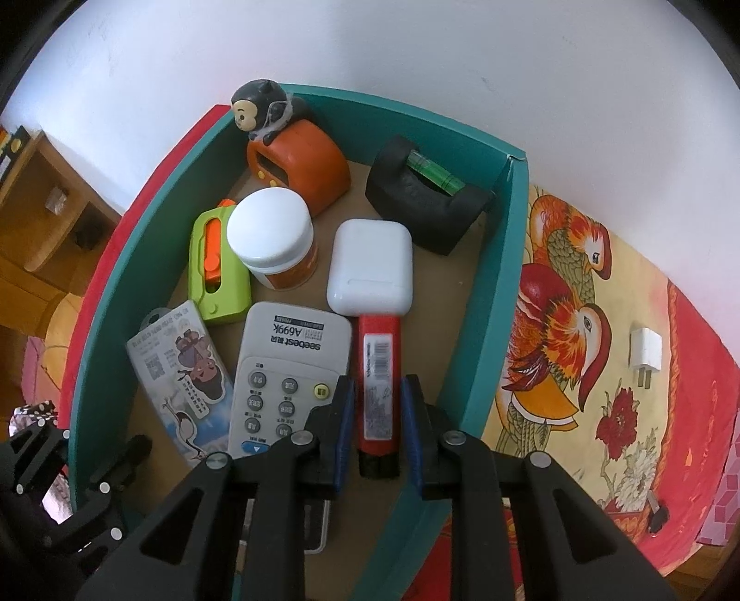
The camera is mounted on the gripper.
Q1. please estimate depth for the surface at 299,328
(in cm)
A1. 13.0 cm

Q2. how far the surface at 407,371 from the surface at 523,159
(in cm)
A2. 13.4 cm

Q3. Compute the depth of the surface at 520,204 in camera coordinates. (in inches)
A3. 4.7 in

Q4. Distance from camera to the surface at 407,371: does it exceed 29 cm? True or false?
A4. False

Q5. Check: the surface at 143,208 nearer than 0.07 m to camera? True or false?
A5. False

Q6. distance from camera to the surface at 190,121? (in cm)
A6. 22.0 cm

